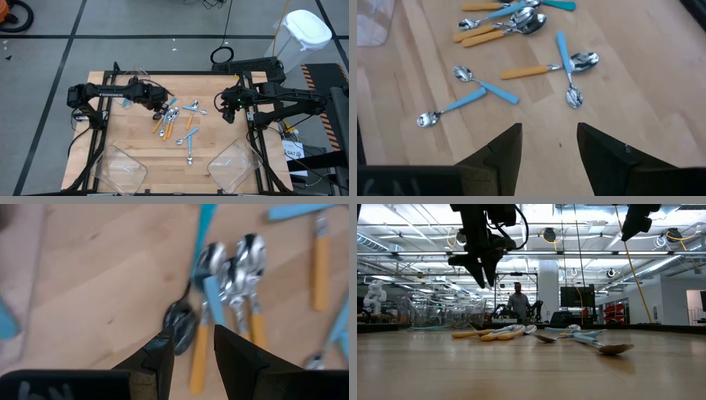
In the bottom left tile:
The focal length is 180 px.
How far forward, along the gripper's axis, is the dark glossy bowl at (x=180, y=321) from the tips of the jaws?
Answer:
92 mm.
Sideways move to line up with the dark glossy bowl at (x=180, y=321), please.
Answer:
5 mm left.
